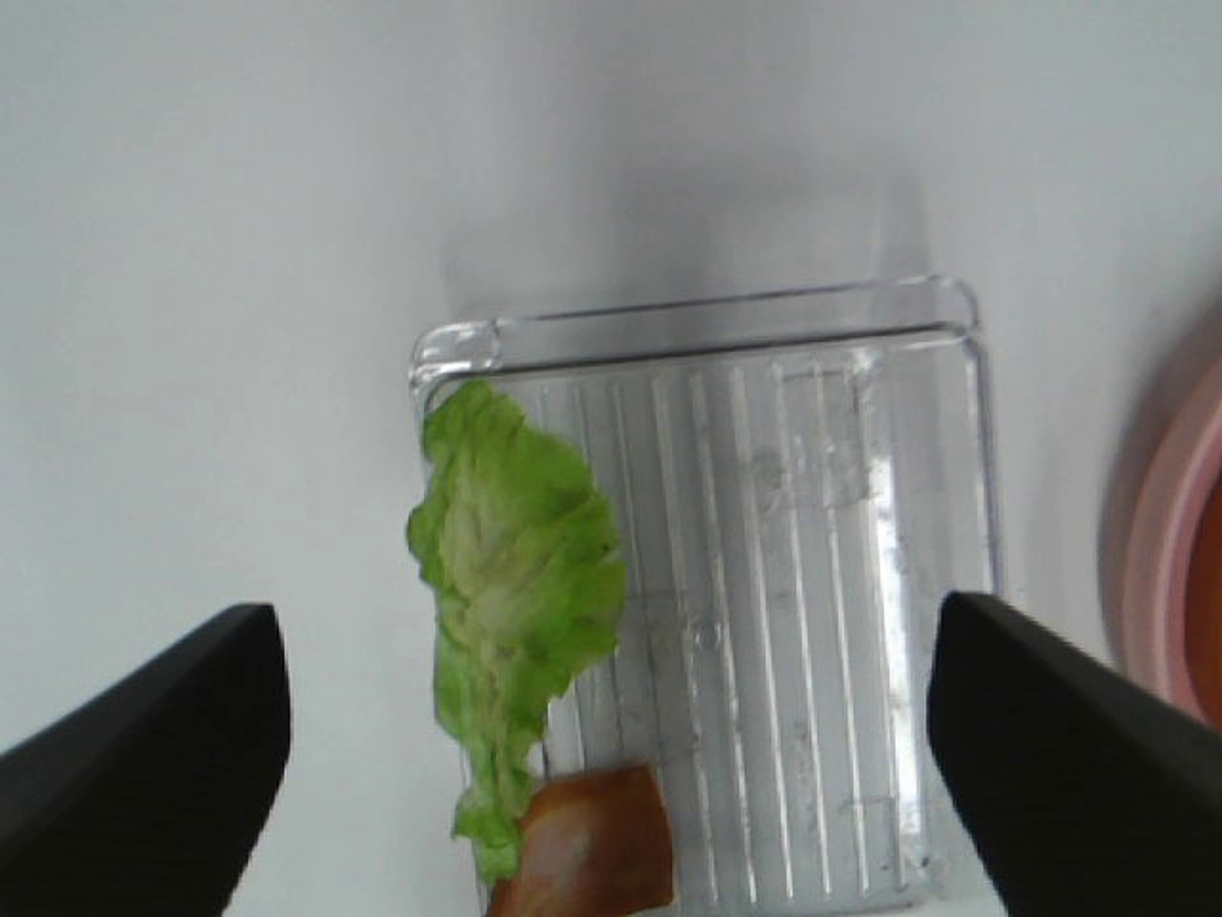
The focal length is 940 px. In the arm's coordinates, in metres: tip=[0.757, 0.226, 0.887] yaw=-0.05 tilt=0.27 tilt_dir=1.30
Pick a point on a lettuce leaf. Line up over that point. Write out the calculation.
Lettuce leaf: at (510, 533)
Going straight down, the gripper lands at: (567, 481)
Error right in the image ~ -0.015 m
Error up in the image ~ -0.012 m
Image right, in the arm's axes = (cos(yaw), sin(yaw)) = (cos(-0.05), sin(-0.05)) = (0.999, -0.050)
Image up, in the arm's axes = (-sin(yaw), cos(yaw)) = (0.050, 0.999)
Move = error right * image right + error up * image up = -0.015 * (0.999, -0.050) + (-0.012) * (0.050, 0.999) = (-0.016, -0.011) m
Goal = tip + move = (0.757, 0.226) + (-0.016, -0.011) = (0.741, 0.215) m
Length of the move = sqrt((-0.016)**2 + (-0.011)**2) = 0.019 m
Lined up already (within 0.02 m)? 0.019 < 0.02, so yes
